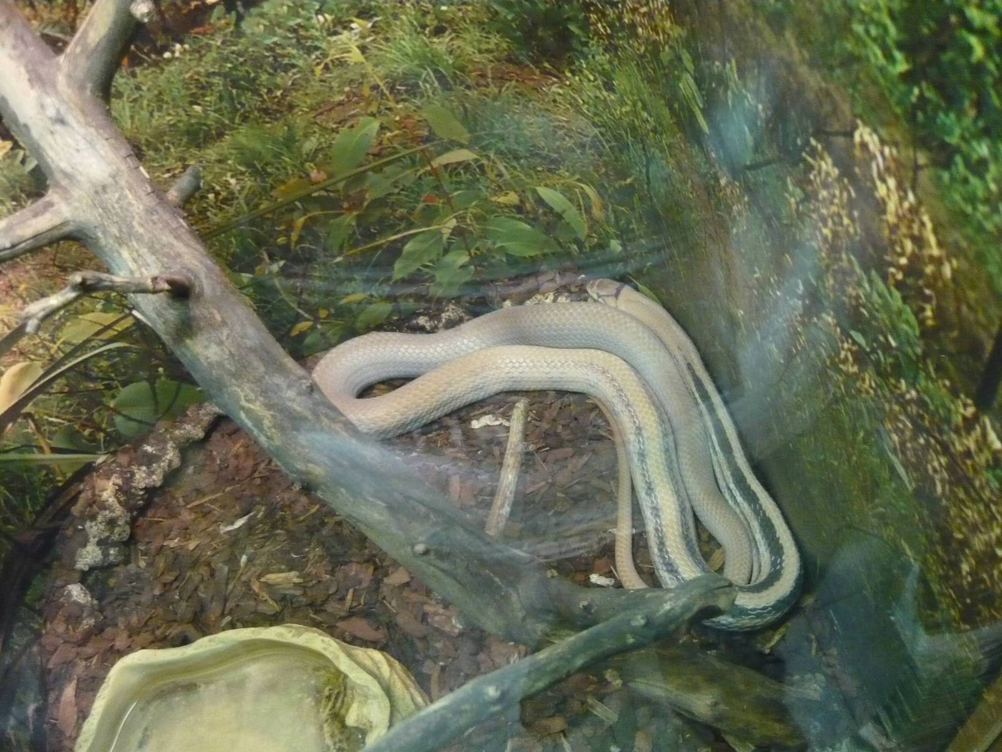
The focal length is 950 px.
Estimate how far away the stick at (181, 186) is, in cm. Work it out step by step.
Edges: (200, 168), (170, 202)
Actual size ≈ 4.2 cm
Size in the image = sqrt((200 - 170)^2 + (202 - 168)^2) = 45 px
Depth = focal length * actual size / size in the image = 950 * 4.2 / 45 = 88.7 cm
